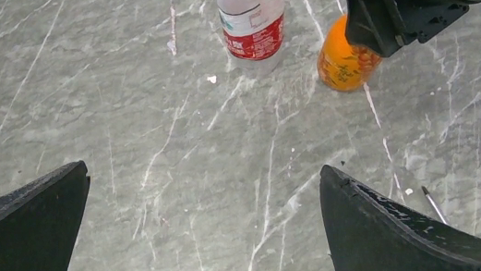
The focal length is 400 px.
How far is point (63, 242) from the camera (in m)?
0.128
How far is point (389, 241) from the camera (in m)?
0.087
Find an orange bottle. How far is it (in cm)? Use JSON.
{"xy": [346, 63], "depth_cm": 40.5}
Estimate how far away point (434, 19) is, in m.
0.295
